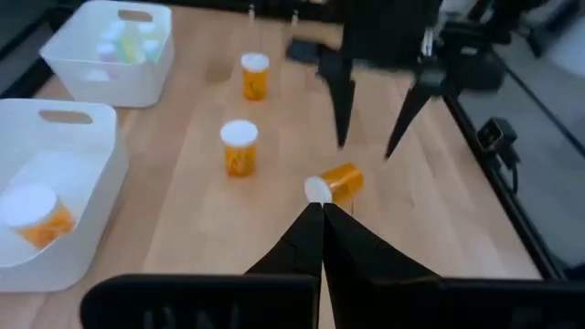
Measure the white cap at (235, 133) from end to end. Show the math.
Real size: about 4.4 cm
Endpoints: (220, 133), (257, 133)
Apparent size = 257 - 220 = 37 px
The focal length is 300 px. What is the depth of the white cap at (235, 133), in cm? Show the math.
Distance from the camera = focal length * real size / apparent size = 300 * 4.4 / 37 = 35.7 cm
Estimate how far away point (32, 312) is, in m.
0.269
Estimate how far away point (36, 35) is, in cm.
54.0
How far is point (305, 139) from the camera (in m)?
0.469
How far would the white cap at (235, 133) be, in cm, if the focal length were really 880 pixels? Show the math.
Distance from the camera = focal length * real size / apparent size = 880 * 4.4 / 37 = 104.6 cm
